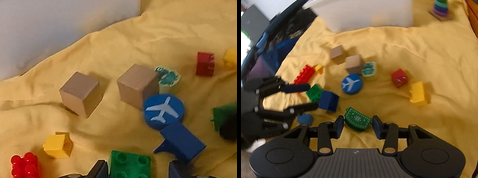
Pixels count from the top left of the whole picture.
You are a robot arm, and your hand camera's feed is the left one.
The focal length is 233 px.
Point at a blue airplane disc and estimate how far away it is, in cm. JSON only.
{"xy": [163, 111], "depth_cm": 20.8}
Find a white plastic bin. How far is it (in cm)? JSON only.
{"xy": [44, 1], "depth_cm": 21.9}
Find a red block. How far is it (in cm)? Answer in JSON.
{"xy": [205, 63], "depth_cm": 23.9}
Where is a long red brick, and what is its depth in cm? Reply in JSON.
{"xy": [26, 167], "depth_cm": 16.5}
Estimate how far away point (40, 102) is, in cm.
22.9
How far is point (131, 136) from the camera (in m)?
0.20
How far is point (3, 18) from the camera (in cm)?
20.0
